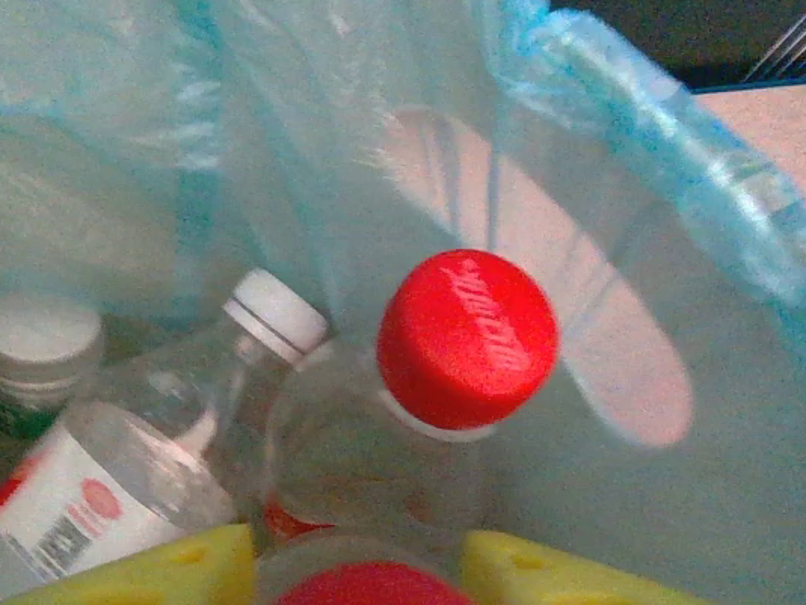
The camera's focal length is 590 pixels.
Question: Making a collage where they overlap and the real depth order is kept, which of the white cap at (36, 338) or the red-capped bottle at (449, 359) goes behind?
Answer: the white cap

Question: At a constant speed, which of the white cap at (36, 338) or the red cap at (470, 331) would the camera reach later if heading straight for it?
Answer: the white cap

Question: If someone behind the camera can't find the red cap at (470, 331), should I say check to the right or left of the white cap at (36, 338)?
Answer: right

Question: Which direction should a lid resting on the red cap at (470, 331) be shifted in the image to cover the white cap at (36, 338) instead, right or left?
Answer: left

